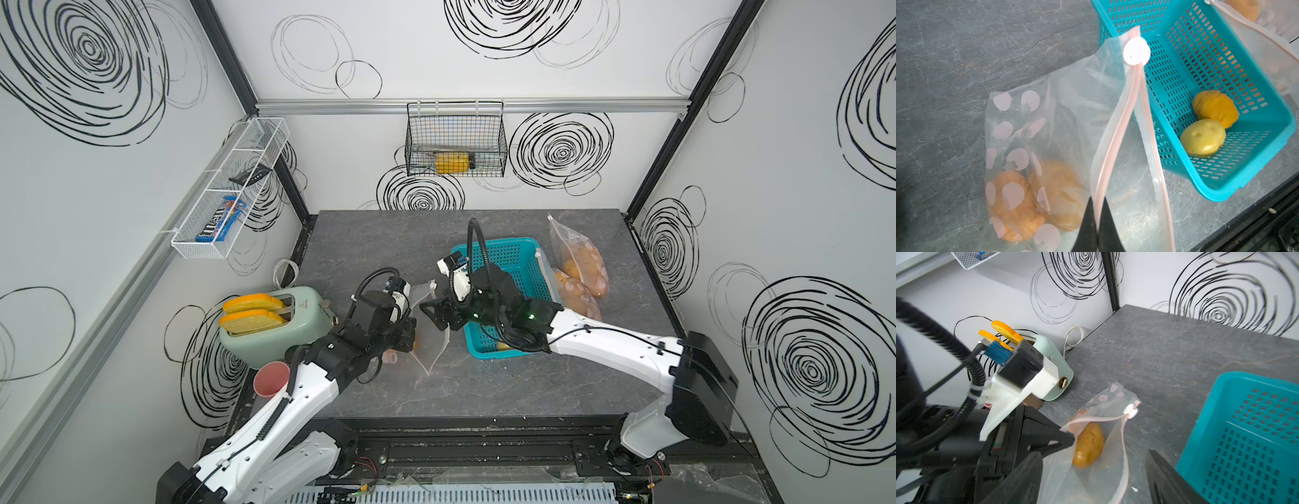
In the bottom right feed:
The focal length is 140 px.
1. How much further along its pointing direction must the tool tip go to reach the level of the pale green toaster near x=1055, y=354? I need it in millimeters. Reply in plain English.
Roughly 323 mm ahead of the tips.
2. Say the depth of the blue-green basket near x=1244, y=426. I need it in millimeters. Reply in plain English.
The camera is 268 mm from the blue-green basket near x=1244, y=426.
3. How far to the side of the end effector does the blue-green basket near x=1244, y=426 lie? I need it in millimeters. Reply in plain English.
Just about 288 mm to the right.
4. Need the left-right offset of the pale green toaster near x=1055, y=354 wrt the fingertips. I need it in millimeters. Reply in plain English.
Close to 112 mm to the left.
